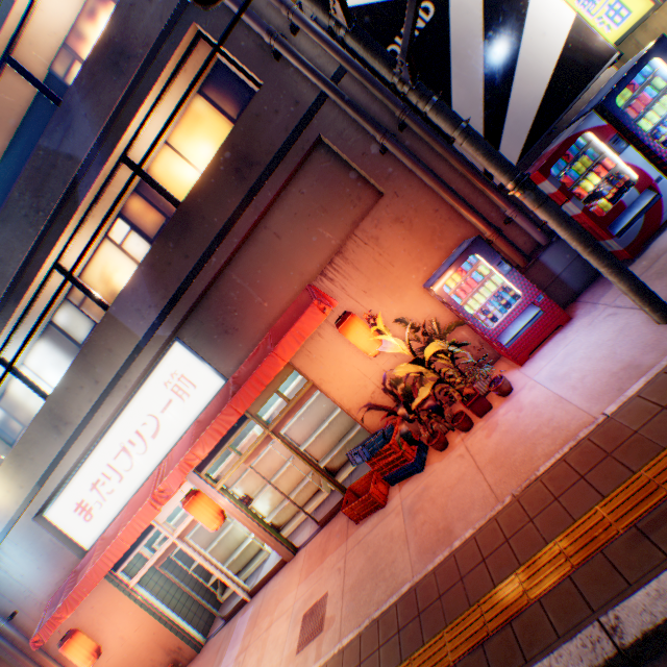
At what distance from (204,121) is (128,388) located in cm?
613

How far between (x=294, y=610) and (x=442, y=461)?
13.0ft

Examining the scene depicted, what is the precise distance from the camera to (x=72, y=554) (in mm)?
8359

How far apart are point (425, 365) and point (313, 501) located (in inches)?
225

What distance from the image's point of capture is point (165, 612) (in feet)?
28.2

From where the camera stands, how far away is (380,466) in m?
6.34

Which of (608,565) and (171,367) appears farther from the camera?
(171,367)

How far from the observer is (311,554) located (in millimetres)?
7227

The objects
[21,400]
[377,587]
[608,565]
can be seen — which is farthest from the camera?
[21,400]

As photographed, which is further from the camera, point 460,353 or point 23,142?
point 23,142

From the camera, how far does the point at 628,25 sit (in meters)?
7.43

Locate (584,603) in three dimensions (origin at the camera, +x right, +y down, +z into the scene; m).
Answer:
(2.00, 2.16, 2.66)

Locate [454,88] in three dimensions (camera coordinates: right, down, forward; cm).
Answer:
(207, -418, 568)

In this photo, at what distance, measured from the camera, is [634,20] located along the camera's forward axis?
7277 mm

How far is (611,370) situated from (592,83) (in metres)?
4.84

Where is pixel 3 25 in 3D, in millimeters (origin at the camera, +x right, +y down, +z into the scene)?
(-6328, -5909, 6398)

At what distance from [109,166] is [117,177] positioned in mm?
359

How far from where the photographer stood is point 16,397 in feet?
29.4

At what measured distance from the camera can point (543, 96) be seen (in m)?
5.57

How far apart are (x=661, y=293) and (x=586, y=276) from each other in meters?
1.54

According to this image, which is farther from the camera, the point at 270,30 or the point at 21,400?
the point at 21,400

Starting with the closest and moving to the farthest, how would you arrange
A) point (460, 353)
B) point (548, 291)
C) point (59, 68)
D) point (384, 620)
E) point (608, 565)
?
1. point (608, 565)
2. point (384, 620)
3. point (548, 291)
4. point (460, 353)
5. point (59, 68)

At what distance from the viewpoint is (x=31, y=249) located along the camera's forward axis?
280 inches
